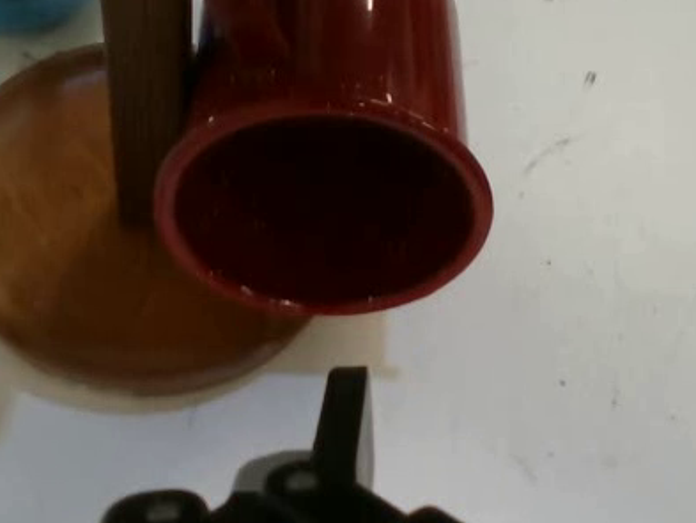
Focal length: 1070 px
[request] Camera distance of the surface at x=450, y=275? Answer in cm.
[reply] From where the picture was taken, the surface at x=450, y=275 is about 33.7 cm away.
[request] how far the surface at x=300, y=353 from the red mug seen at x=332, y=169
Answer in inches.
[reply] A string stretched from the surface at x=300, y=353 to the red mug seen at x=332, y=169 would measure 2.7 in.
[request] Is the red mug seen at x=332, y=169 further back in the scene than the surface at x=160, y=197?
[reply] Yes.
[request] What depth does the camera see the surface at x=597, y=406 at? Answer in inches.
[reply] Relative to the camera, the surface at x=597, y=406 sits at a depth of 15.4 in.
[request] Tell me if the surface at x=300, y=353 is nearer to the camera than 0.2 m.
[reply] No.
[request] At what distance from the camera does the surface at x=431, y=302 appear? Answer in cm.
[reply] From where the picture was taken, the surface at x=431, y=302 is about 40.7 cm away.
